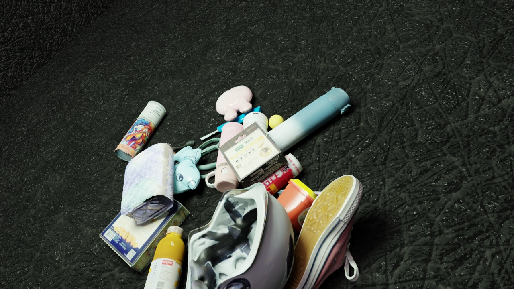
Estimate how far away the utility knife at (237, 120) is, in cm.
108.1
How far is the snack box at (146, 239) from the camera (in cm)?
93.6
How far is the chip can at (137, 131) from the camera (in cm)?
122.3
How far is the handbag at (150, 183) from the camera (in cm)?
93.3
